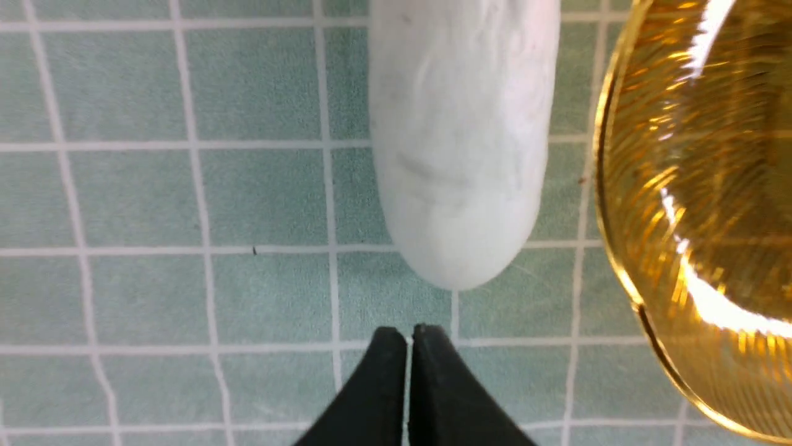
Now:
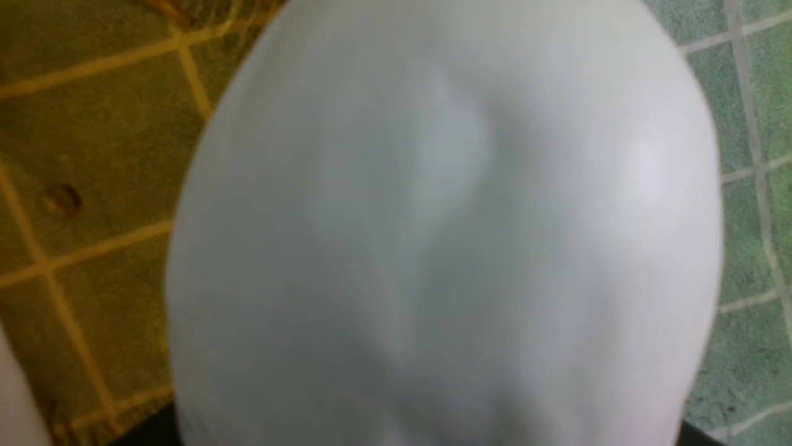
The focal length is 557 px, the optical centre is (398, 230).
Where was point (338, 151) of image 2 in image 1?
out of view
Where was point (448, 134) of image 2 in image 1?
out of view
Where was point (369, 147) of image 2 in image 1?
out of view
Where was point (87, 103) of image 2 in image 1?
out of view
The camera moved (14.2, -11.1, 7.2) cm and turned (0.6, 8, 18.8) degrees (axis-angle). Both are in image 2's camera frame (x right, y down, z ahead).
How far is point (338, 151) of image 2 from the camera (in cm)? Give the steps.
Match in image 1: out of view, so can't triangulate
Estimated depth: about 6.8 cm
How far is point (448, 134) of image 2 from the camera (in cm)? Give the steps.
Match in image 1: out of view, so can't triangulate
Estimated depth: about 6.9 cm
